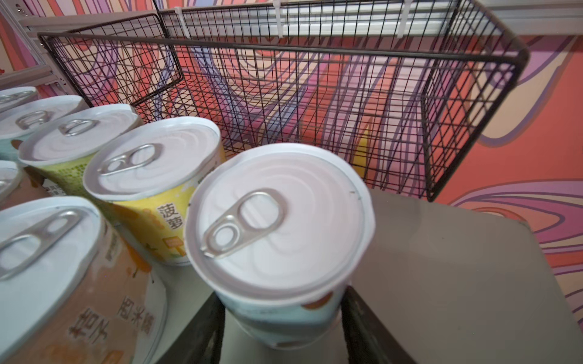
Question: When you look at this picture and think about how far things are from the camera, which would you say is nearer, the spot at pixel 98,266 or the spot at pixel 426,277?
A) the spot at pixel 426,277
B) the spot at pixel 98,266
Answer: B)

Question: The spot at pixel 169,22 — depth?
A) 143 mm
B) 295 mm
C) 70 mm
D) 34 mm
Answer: B)

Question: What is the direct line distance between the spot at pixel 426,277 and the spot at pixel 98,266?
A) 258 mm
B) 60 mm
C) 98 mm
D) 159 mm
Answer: D)

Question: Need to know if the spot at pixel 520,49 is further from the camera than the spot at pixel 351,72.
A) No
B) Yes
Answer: A)

